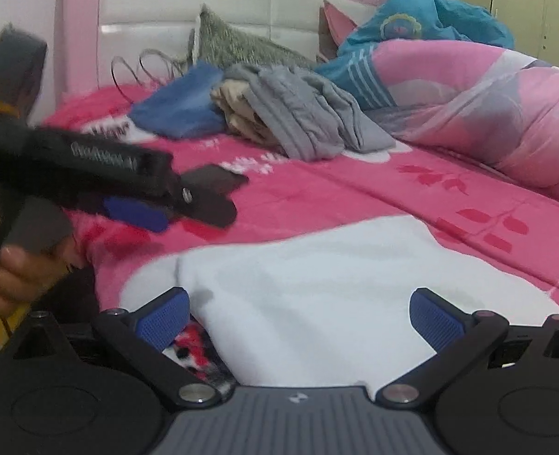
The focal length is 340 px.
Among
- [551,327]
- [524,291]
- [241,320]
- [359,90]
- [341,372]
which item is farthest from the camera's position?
[359,90]

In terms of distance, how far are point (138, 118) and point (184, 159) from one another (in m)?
0.221

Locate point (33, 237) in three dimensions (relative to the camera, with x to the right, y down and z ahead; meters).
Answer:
(-0.144, 0.008, 0.165)

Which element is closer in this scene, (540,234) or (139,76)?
(540,234)

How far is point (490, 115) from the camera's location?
56.2 centimetres

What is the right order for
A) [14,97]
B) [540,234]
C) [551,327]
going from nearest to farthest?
[551,327] → [14,97] → [540,234]

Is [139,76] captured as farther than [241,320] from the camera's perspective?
Yes

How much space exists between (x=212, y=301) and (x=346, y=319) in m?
0.095

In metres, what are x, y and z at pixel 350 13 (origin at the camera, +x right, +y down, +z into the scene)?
(0.321, -0.987, 1.361)

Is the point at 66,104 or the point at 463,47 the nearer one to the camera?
the point at 463,47

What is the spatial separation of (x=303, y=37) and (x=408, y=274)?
1.274 meters

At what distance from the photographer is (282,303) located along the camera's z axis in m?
0.244

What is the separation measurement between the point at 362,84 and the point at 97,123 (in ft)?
2.026

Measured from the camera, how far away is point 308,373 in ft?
0.635

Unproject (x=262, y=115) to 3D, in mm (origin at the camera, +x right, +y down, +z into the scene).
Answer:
(-30, -187, 563)

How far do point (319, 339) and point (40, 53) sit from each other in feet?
0.805

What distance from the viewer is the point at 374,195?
1.598 feet

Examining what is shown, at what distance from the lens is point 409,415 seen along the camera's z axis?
0.167ft

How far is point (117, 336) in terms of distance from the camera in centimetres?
7.4

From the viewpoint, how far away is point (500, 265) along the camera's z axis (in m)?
0.353

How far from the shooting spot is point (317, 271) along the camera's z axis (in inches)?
11.15

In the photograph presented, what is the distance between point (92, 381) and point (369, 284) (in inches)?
9.82

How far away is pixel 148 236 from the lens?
0.325 meters
